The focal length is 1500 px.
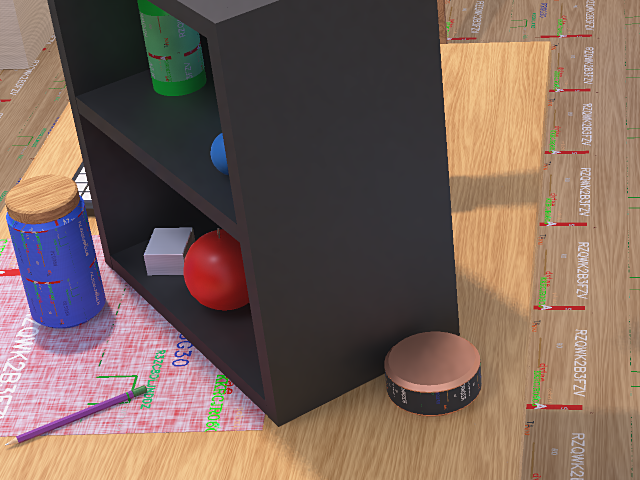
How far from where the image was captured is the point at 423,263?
133.5 centimetres

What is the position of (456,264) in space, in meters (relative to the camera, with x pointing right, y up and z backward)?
(0.137, -0.025, -1.502)

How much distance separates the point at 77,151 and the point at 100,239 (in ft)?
0.85

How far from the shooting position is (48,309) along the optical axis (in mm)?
1461

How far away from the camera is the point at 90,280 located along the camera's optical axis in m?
1.46

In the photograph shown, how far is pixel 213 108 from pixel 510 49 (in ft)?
1.99

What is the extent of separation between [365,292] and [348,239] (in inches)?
2.43

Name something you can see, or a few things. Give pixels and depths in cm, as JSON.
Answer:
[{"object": "pencil", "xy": [78, 415], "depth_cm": 135.4}, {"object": "jar", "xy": [55, 251], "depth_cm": 142.4}]

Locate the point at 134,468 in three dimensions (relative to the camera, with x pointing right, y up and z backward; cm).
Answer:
(-16.0, -19.8, -129.4)

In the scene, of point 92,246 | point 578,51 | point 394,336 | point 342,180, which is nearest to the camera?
point 342,180

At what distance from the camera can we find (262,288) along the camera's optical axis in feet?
4.07

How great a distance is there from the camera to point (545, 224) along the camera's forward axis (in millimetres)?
2845

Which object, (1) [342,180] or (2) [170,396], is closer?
(1) [342,180]

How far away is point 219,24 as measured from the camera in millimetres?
1110

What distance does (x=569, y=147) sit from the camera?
3.08m

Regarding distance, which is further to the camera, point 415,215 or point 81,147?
point 81,147

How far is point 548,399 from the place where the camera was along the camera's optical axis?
2417 millimetres

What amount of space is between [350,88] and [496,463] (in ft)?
1.10
